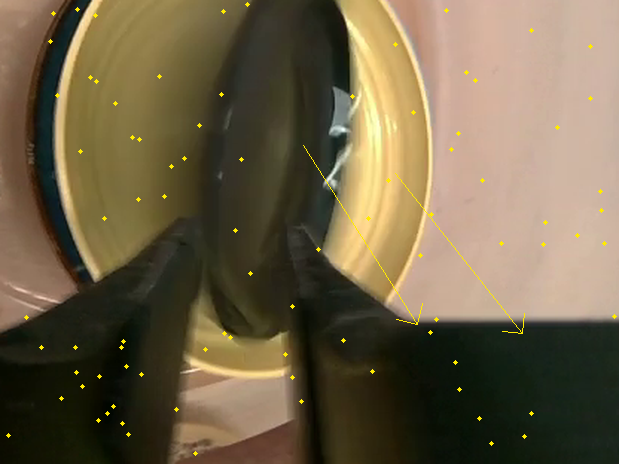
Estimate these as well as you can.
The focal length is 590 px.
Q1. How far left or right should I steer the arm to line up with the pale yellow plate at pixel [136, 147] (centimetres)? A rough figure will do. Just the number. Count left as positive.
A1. 4

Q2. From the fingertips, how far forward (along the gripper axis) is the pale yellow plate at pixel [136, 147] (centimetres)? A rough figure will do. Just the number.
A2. 7

